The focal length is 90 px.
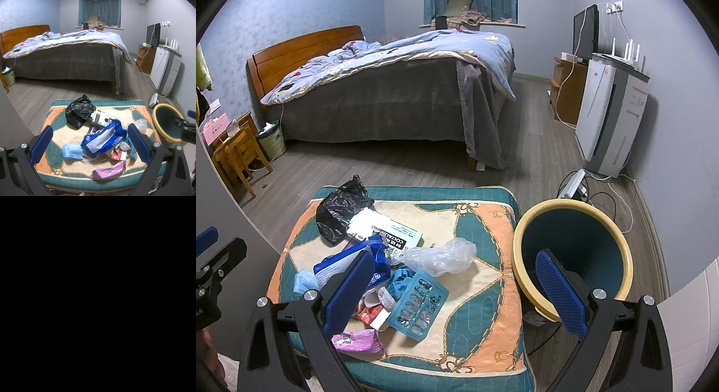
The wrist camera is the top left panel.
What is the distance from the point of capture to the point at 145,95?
3.241 feet

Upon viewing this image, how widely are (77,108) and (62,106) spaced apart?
0.338 feet

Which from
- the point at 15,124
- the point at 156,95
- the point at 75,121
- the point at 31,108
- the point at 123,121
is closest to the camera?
the point at 15,124

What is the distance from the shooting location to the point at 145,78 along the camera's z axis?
4.499 feet

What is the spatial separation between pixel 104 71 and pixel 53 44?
2.009ft

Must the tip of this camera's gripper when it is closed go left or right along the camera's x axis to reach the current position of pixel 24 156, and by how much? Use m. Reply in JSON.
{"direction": "left", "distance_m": 0.047}

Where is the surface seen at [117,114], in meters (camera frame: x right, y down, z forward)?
(0.095, 0.080, 0.436)

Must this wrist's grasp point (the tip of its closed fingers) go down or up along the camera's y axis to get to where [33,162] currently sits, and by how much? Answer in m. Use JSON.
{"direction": "down", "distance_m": 0.018}

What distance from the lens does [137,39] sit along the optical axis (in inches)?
96.28

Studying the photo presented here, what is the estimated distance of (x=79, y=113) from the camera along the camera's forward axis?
0.382m

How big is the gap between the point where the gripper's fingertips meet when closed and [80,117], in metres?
0.262

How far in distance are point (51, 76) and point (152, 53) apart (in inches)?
63.38

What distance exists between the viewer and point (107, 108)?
45.9cm

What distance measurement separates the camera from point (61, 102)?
463mm

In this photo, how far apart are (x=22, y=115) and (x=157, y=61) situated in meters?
1.711

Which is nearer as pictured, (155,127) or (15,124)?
(15,124)

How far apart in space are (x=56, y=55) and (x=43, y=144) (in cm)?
97.6

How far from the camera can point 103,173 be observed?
0.653 ft

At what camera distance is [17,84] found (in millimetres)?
1029

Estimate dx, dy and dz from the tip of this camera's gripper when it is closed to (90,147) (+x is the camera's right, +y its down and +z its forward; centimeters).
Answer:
(-1.1, 11.0, 11.7)

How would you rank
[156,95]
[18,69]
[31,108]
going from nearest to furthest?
[31,108] → [156,95] → [18,69]

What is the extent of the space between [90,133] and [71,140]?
8.0 centimetres

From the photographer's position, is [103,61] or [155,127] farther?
[103,61]

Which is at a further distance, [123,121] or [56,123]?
[123,121]

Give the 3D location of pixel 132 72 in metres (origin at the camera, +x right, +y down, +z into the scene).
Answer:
(0.606, -0.449, 1.503)

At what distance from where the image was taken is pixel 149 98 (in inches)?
37.00

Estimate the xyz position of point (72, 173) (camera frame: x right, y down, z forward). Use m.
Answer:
(-0.078, 0.244, 0.217)
